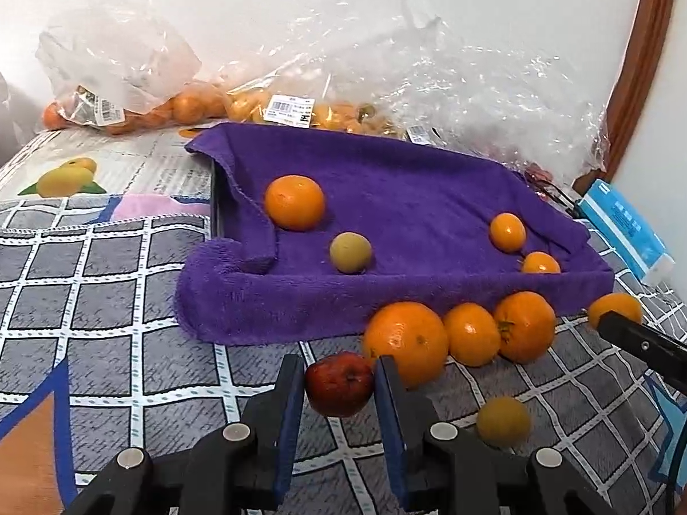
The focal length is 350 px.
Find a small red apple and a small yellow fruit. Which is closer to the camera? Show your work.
Small red apple: at (338, 385), depth ≈ 10.9 cm
Small yellow fruit: at (503, 420), depth ≈ 14.2 cm
Compare the depths: 10.9 < 14.2
Closer: small red apple
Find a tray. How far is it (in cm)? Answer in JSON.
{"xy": [401, 188], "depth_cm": 33.0}
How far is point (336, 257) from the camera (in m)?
0.208
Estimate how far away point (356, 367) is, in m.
0.114
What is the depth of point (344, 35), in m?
0.358
